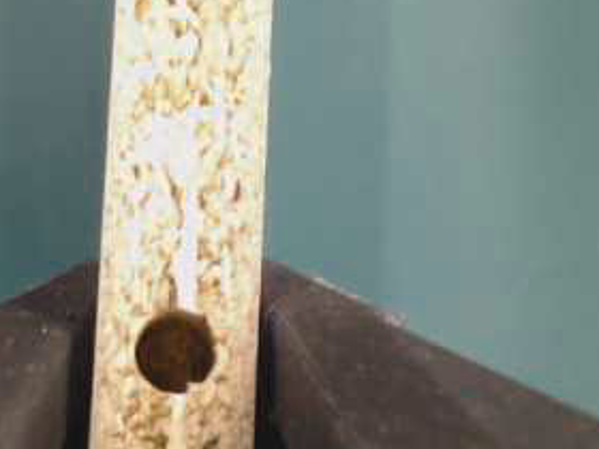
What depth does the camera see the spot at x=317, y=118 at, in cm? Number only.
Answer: 20
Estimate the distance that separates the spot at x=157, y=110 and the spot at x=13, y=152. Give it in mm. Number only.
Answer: 54
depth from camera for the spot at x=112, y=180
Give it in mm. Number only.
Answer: 139
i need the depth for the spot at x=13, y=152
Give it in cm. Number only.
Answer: 19
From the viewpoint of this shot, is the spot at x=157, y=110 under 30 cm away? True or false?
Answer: true
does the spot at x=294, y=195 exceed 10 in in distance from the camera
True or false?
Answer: false
